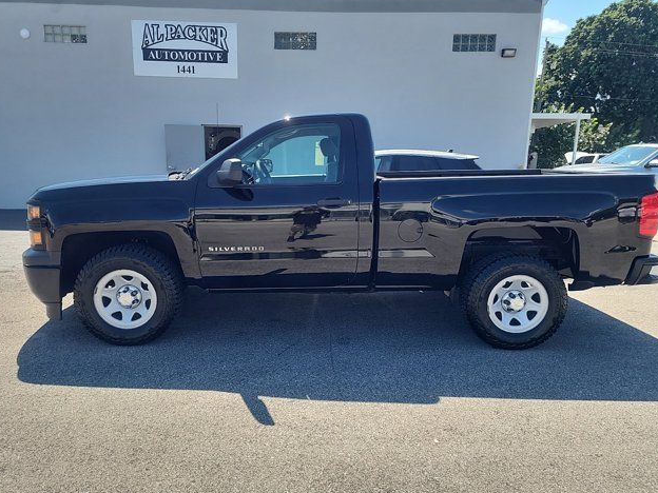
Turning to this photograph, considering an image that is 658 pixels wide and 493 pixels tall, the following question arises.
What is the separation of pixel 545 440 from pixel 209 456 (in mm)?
1974

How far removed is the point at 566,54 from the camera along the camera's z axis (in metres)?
34.3

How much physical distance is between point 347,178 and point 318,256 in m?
0.71

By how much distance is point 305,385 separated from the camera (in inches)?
131

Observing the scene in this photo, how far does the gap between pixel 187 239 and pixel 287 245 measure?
0.85m

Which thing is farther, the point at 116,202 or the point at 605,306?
the point at 605,306

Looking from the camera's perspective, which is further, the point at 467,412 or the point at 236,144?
the point at 236,144

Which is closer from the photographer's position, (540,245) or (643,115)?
(540,245)

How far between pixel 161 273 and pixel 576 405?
331cm

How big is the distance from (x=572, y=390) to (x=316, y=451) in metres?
1.96

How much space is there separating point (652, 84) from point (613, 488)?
3843 centimetres

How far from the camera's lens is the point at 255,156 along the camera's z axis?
3.97 meters

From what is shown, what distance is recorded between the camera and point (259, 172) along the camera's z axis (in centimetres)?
397

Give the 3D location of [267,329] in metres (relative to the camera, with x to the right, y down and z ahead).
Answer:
(-0.60, 0.80, 4.40)

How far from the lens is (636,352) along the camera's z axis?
3.92 m

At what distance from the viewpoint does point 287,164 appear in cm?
399

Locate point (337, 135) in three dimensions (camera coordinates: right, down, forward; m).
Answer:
(0.08, -0.97, 3.96)

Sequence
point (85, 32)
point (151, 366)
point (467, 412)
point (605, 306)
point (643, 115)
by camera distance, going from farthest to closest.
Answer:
point (643, 115) > point (85, 32) > point (605, 306) > point (151, 366) > point (467, 412)

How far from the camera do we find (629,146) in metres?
11.8

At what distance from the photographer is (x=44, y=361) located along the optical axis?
3.66 metres

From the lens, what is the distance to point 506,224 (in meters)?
3.79

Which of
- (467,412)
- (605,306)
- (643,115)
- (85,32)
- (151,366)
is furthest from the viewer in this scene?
(643,115)

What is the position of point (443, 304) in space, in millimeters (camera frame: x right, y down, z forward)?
(1314, 672, 5227)
